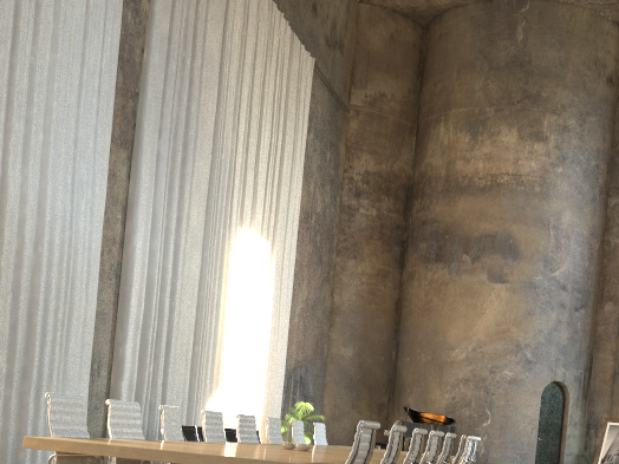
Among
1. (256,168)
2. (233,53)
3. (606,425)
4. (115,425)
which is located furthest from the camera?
(256,168)

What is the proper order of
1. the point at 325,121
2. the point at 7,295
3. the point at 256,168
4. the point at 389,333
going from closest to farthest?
1. the point at 7,295
2. the point at 256,168
3. the point at 325,121
4. the point at 389,333

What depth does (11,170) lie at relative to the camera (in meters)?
11.8

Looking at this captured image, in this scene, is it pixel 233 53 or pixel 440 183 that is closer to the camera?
pixel 233 53

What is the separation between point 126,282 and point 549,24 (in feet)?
49.1

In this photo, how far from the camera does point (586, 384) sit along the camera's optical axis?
25367mm

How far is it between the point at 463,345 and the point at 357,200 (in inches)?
182

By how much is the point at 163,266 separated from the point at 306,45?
28.8 ft

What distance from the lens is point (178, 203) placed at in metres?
16.4

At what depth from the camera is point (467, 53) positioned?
26.5 metres

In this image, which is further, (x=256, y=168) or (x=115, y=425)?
(x=256, y=168)

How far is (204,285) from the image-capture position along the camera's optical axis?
17.3 meters

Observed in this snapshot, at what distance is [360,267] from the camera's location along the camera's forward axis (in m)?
26.4

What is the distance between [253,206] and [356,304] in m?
7.33

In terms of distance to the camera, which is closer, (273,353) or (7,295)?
(7,295)

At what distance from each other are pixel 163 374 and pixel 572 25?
15.0 metres

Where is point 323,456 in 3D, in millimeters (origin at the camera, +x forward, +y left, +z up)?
(7127, -88, -1547)

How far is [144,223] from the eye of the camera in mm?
15152

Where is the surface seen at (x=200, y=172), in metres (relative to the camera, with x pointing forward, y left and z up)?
(17.06, 1.71, 0.89)

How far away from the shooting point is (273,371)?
2105cm

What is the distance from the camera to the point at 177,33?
52.8 feet

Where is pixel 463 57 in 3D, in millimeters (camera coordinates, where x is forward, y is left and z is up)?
(26506, -3775, 4156)

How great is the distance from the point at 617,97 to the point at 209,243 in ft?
45.3
